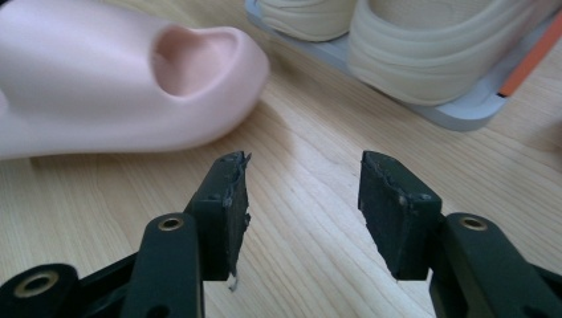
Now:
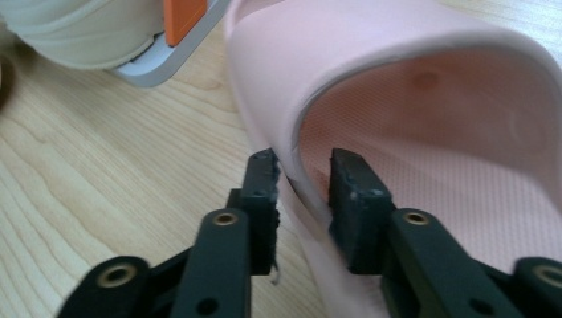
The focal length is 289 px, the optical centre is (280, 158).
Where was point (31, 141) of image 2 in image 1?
[320, 158]
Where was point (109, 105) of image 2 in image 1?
[410, 140]
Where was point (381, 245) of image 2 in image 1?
on the gripper
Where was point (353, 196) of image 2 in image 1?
on the gripper
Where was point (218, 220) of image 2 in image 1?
on the gripper
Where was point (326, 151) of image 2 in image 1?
out of view
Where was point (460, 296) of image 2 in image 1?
on the gripper
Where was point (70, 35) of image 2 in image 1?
[436, 71]
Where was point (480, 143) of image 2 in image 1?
out of view
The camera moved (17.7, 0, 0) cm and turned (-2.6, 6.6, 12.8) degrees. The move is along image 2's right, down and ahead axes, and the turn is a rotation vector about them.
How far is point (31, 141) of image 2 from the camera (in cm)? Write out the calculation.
In image 1: (320, 158)
Lens distortion: small
Without the rotation = (320, 158) rotated by (2.6, -6.6, -12.8) degrees = (284, 140)
Disparity in x = 284 - 31 = 253 px
Pixels from centre = 284 - 280 = 4 px
Depth = (focal length × move right - pixels from centre × move ahead) / disparity = (289 × 17.7 - 4 × 0) / 253 = (5115.3 - 0) / 253 = 5115.3 / 253 = 20.2 cm
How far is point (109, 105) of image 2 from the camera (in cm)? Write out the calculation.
In image 1: (410, 140)
Lens distortion: small
Without the rotation = (410, 140) rotated by (2.6, -6.6, -12.8) degrees = (364, 104)
Disparity in x = 364 - 109 = 255 px
Pixels from centre = 364 - 280 = 84 px
Depth = (focal length × move right - pixels from centre × move ahead) / disparity = (289 × 17.7 - 84 × 0) / 255 = (5115.3 - 0) / 255 = 5115.3 / 255 = 20.1 cm
